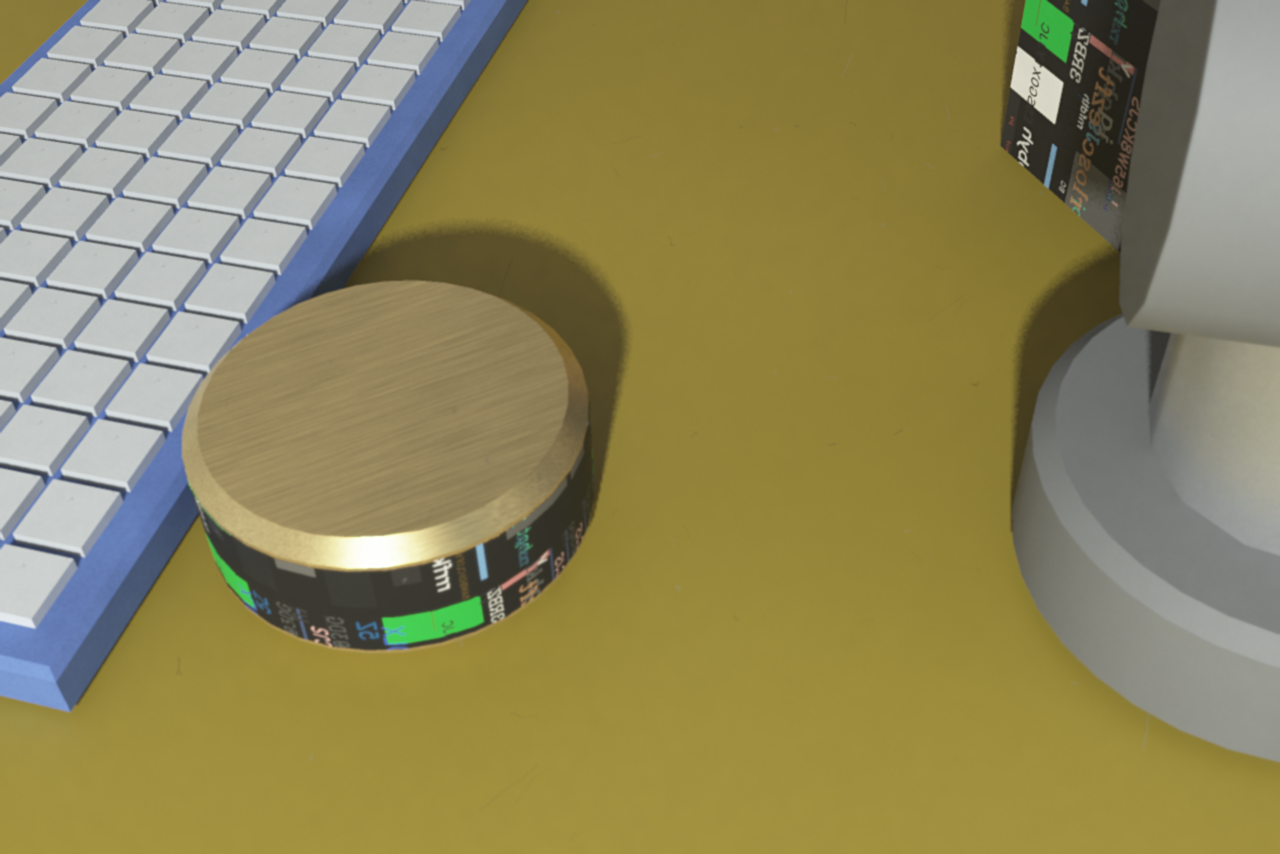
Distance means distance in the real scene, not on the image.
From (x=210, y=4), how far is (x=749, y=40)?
0.553 feet

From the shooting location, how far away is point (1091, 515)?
28.7 cm

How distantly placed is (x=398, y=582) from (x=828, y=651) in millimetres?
89

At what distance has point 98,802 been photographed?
288 mm

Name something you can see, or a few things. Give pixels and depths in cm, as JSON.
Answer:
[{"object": "can", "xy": [392, 465], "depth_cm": 30.0}]

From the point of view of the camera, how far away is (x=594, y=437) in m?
0.354

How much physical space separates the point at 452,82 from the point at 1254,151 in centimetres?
27.5

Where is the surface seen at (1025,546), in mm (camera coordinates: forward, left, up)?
(313, -80, -25)

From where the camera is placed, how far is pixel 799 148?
435 millimetres

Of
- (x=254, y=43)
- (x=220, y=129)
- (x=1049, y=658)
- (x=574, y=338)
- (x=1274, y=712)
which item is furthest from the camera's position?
(x=254, y=43)

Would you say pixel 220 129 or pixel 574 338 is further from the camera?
pixel 220 129

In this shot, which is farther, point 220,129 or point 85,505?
point 220,129

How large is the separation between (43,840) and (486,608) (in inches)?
3.67

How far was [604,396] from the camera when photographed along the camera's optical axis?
0.364 m

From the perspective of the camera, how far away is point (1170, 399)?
0.942 ft

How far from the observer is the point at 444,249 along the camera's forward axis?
40.6 centimetres

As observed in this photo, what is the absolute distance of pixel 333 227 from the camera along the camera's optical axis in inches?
15.38

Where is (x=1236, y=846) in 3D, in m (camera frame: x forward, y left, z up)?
(0.276, -0.109, -0.077)
